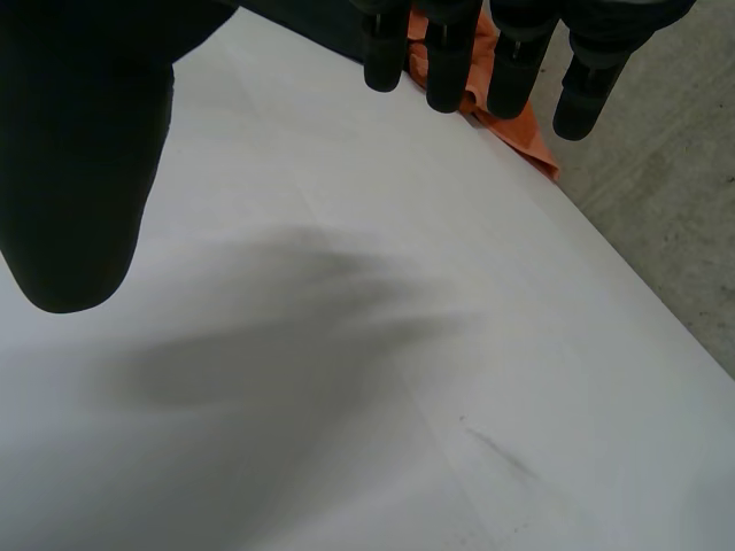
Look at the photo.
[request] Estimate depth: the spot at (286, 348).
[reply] 17.8 centimeters
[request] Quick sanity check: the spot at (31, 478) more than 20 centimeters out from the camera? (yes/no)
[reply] no
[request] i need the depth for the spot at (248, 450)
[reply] 14.4 centimeters
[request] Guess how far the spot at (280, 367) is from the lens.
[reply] 17.1 centimeters
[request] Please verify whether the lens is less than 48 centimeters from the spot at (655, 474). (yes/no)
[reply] yes
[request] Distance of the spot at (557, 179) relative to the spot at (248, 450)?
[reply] 66.5 centimeters
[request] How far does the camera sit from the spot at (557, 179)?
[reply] 68.6 centimeters
